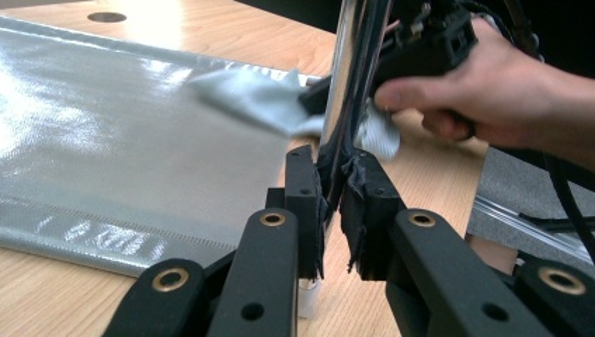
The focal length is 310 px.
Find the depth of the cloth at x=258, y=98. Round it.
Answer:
29 cm.
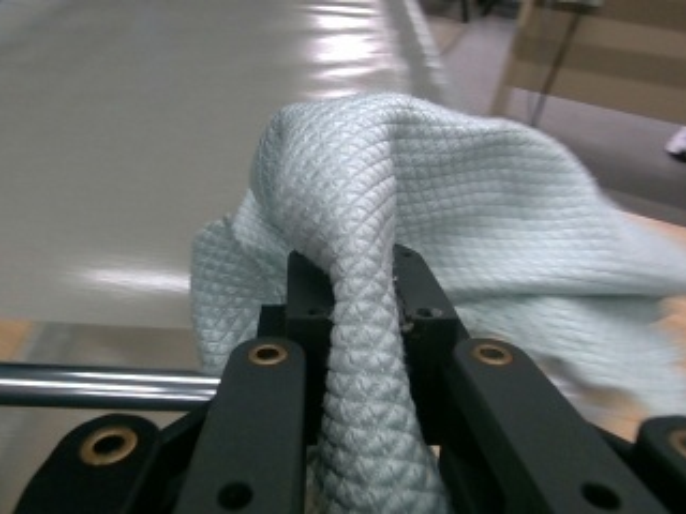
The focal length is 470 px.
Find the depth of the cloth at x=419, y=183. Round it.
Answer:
13 cm.
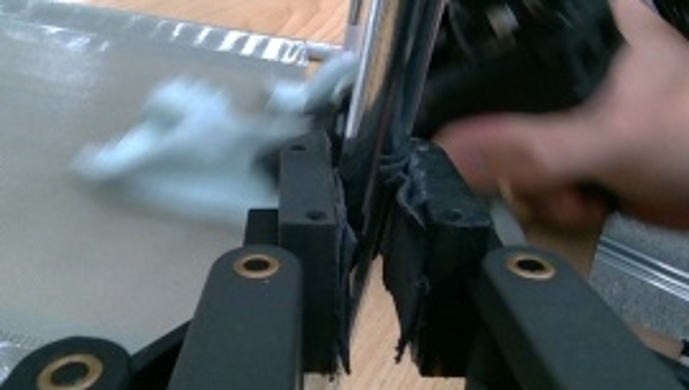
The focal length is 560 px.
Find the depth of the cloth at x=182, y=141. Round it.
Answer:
24 cm.
